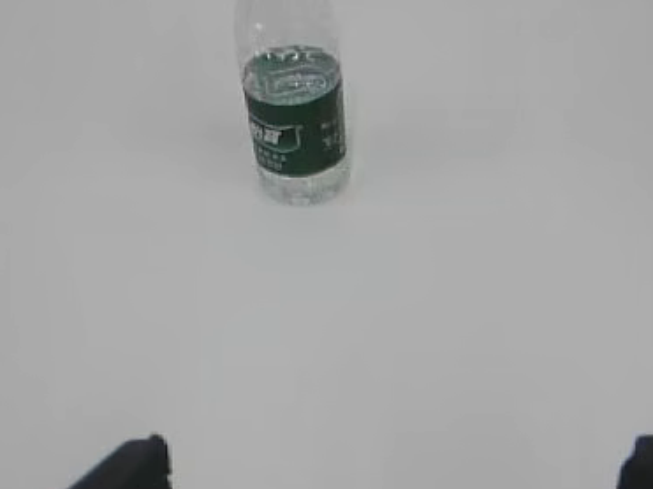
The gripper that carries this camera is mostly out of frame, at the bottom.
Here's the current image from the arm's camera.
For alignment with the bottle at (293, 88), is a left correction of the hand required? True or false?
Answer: true
